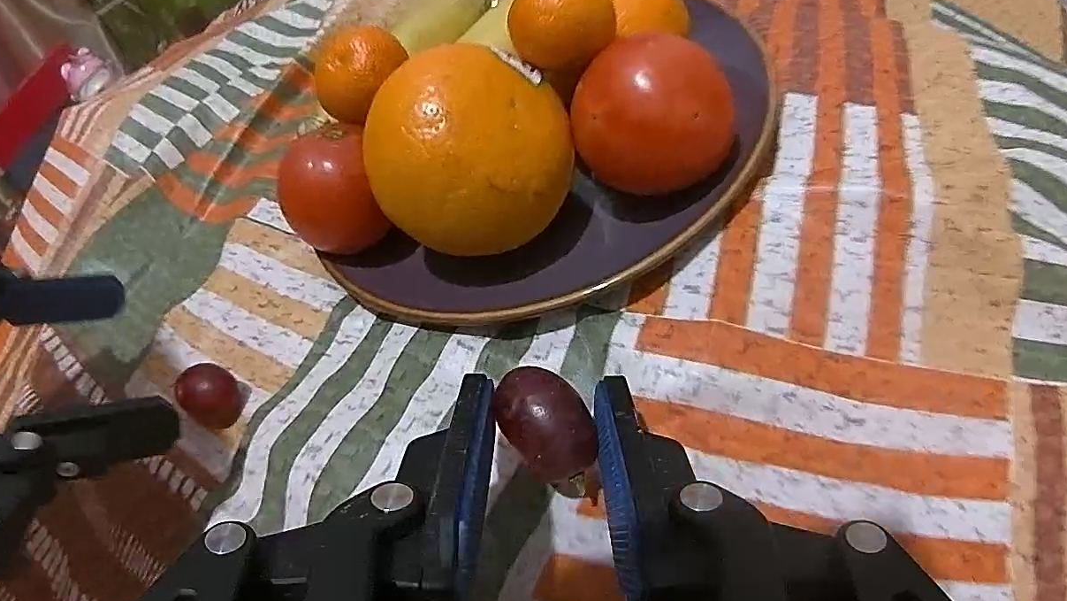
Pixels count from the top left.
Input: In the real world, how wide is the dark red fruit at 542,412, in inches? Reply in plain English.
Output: The width of the dark red fruit at 542,412 is 0.7 in.
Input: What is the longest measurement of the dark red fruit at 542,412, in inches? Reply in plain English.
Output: A ruler laid along the dark red fruit at 542,412 would read about 1.0 in.
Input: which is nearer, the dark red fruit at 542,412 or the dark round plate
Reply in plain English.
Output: Of the dark red fruit at 542,412 and the dark round plate, nearest the camera position is the dark red fruit.
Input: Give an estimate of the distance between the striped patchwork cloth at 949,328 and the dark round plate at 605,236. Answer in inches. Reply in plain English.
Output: Going straight from the striped patchwork cloth at 949,328 to the dark round plate at 605,236 covers 4.3 in.
